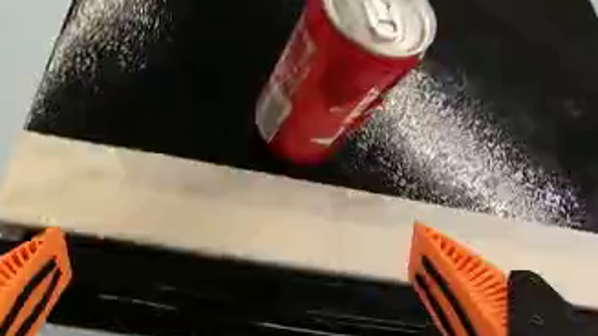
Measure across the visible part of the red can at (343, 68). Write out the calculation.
Physical size ≈ 5.2 cm
Endpoints: (299, 24), (377, 101)
Size in the image = √((377 - 299)² + (101 - 24)²) = 110 px
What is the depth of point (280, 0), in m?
0.326
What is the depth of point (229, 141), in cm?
25.7
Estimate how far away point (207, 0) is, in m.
0.308
